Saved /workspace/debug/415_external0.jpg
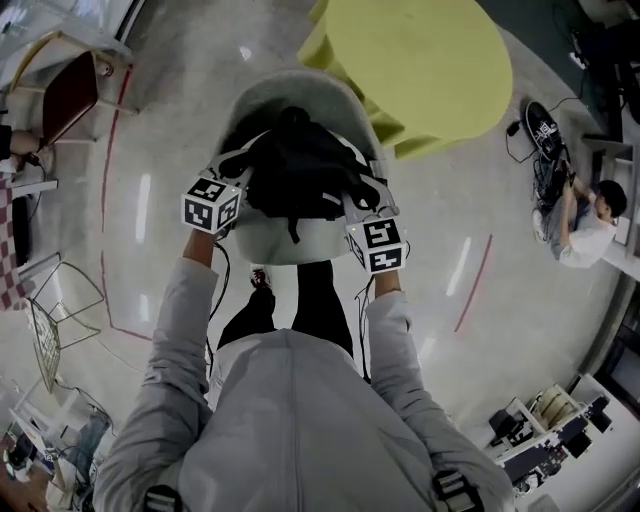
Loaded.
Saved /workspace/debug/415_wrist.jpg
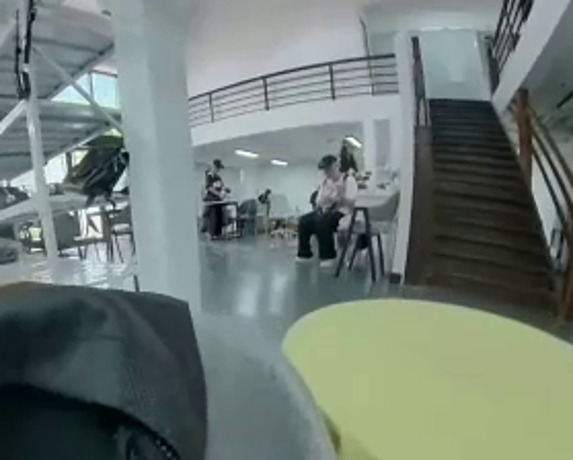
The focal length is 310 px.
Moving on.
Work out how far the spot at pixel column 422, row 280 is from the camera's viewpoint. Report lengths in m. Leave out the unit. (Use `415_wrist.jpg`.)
2.98
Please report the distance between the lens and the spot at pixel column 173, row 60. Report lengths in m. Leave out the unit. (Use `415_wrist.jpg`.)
1.42
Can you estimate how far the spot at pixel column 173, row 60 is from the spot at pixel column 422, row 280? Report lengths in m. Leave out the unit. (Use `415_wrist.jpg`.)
2.60
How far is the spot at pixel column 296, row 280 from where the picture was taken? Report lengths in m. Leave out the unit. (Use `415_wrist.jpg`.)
2.87
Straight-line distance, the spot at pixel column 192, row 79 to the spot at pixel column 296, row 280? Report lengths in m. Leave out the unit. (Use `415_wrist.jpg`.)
6.94
